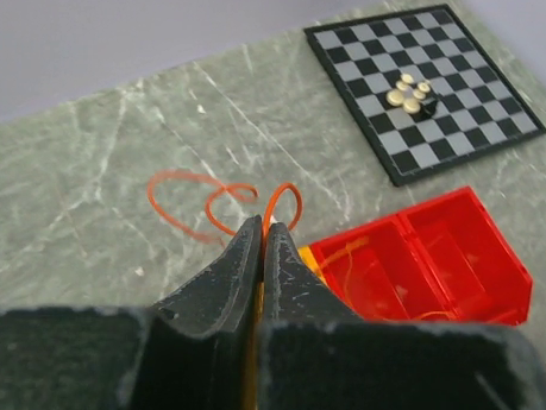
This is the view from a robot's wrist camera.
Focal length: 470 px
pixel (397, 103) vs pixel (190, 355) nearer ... pixel (190, 355)
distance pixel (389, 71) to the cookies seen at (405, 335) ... no cookies in view
